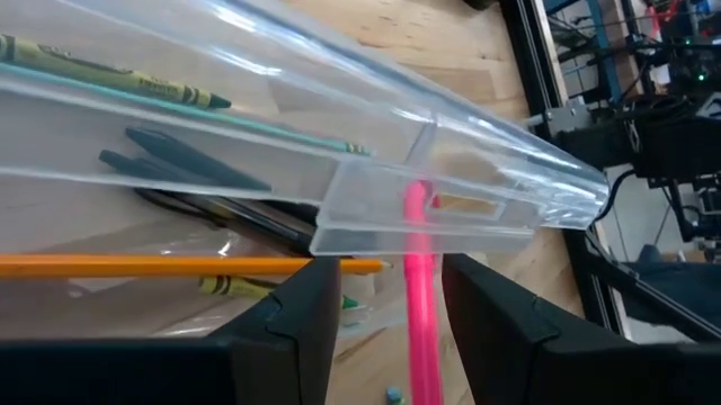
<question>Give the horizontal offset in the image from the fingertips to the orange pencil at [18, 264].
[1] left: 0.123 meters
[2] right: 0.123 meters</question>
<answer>[1]</answer>
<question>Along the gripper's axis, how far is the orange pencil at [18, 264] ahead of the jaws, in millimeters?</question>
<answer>8 millimeters.</answer>
